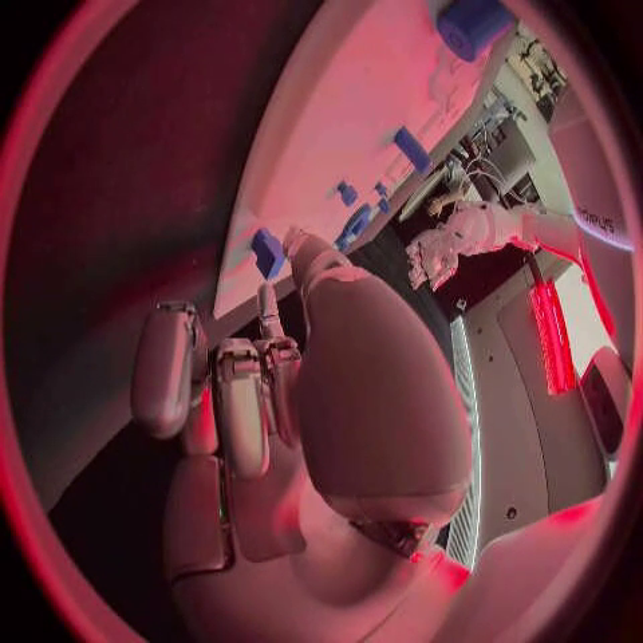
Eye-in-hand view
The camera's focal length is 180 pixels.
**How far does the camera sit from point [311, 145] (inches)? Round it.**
3

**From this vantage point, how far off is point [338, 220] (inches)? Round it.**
9

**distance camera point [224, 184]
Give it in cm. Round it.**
8

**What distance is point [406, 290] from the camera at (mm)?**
1755

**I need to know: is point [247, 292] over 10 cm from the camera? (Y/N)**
Y

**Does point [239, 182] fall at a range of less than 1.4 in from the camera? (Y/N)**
N

